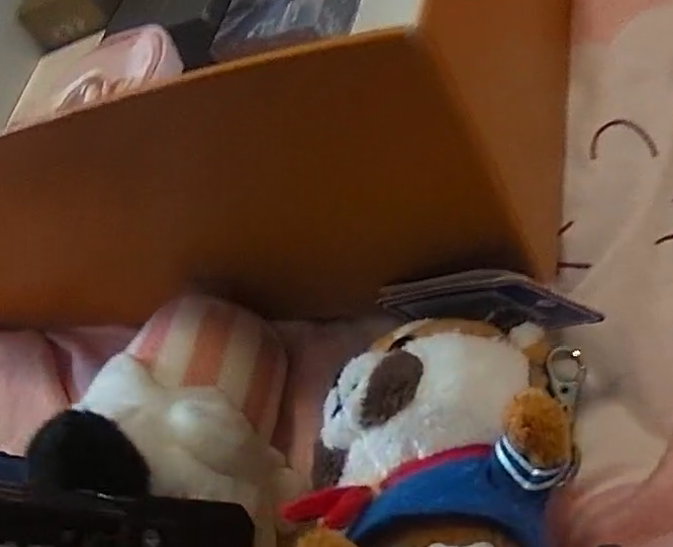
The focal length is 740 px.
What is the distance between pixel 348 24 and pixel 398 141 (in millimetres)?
185

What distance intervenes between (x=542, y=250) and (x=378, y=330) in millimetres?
65

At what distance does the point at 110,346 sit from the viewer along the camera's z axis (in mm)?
308

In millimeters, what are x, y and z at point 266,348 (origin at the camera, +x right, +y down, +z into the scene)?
(-23, 24, 243)

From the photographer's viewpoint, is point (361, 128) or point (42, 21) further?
point (42, 21)

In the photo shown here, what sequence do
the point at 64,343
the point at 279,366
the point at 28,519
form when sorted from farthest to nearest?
the point at 64,343 > the point at 279,366 > the point at 28,519

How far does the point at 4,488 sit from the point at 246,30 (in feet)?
0.79

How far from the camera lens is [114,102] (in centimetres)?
17.9

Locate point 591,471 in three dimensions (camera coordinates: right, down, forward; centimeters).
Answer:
(7.1, 5.5, 19.8)

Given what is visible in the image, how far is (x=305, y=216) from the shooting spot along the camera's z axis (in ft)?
0.68

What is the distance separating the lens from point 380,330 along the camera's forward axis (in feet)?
0.83

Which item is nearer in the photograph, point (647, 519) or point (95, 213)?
point (647, 519)

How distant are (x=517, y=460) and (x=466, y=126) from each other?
0.246 feet

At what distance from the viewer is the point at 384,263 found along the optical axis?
0.22m

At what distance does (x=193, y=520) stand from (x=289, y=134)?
95 mm

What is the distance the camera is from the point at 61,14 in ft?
1.27

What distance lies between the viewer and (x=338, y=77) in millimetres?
157

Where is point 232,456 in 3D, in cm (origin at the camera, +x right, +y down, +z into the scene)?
(-2.8, 4.8, 19.7)

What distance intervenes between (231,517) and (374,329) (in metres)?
0.09

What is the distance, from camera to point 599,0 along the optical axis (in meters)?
0.27

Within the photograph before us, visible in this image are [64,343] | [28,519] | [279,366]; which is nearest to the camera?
[28,519]

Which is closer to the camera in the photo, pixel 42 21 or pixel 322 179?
pixel 322 179

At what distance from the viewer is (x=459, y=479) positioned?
0.13 m
